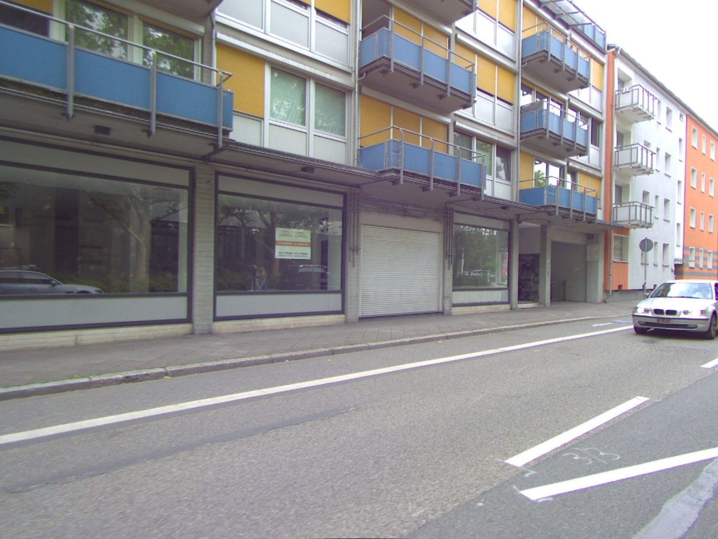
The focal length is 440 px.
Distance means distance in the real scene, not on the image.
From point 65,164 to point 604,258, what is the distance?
22.8 m

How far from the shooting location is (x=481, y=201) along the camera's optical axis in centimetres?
1481

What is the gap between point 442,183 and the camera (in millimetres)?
12082

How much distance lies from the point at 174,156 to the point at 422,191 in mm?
6969

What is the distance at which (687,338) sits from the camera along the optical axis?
10339 mm

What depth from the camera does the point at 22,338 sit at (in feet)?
24.4

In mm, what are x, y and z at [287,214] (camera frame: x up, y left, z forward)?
(1720, 2296, 14324)

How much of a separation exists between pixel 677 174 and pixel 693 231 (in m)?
4.59

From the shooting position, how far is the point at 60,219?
17708 mm

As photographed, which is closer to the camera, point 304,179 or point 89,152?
point 89,152

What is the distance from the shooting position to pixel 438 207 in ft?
46.6

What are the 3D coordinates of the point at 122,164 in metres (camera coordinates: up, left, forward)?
(1.90, 4.44, 8.37)

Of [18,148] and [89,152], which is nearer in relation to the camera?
[18,148]

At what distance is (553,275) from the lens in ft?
77.9

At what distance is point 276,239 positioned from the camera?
1055cm

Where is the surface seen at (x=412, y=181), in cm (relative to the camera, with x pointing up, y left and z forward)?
(220, -138, 1147)

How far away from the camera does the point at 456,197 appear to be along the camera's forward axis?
46.6ft

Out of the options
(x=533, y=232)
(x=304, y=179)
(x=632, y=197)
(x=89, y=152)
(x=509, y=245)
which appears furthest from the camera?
(x=632, y=197)

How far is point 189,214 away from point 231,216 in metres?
8.11

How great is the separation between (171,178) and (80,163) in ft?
5.07

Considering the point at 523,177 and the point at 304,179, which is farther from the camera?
the point at 523,177

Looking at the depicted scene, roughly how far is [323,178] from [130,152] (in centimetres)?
436

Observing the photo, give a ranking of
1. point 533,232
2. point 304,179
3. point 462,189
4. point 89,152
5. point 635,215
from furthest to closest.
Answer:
1. point 635,215
2. point 533,232
3. point 462,189
4. point 304,179
5. point 89,152
